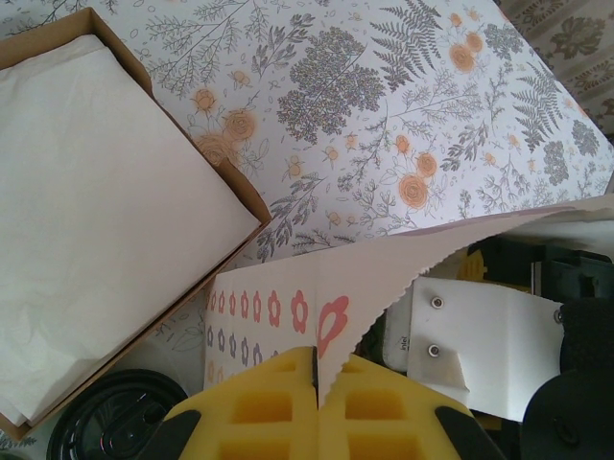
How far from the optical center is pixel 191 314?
12.24 inches

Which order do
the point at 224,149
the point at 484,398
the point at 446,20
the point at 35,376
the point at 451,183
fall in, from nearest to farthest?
the point at 484,398 < the point at 35,376 < the point at 224,149 < the point at 451,183 < the point at 446,20

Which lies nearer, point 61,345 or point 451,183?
point 61,345

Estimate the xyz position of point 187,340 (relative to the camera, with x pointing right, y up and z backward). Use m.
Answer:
(-0.101, -0.091, -0.306)

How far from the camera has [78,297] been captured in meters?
0.245

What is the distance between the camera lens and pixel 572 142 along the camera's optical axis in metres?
0.556

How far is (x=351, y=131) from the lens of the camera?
40.6cm

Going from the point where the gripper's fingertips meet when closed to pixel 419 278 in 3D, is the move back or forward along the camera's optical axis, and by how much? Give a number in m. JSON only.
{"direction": "forward", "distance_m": 0.070}

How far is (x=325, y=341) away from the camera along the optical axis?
81mm

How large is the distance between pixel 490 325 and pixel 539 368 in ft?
0.084

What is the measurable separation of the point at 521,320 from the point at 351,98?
0.324 meters

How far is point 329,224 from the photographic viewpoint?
0.376 meters

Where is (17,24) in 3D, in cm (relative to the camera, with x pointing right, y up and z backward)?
(-23.6, 16.7, -30.0)

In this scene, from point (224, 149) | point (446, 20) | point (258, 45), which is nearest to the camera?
point (224, 149)

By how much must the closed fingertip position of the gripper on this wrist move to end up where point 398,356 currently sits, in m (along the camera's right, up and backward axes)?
(0.036, -0.020, -0.067)

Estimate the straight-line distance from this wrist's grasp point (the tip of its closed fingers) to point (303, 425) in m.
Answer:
0.034

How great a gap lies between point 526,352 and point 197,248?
0.218 metres

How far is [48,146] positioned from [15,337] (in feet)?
0.419

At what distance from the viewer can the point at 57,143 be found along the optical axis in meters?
0.258

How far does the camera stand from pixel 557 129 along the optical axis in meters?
0.548

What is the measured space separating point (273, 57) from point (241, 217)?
0.191 meters

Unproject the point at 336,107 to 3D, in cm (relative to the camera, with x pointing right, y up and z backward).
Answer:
(2.8, 13.3, -40.4)

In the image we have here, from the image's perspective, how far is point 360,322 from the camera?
75 millimetres

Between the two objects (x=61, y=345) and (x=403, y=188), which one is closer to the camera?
(x=61, y=345)

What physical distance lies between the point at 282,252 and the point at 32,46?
24.0 centimetres

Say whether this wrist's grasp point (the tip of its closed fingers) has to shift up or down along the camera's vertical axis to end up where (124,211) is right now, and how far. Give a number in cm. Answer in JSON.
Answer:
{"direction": "up", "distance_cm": 4.8}
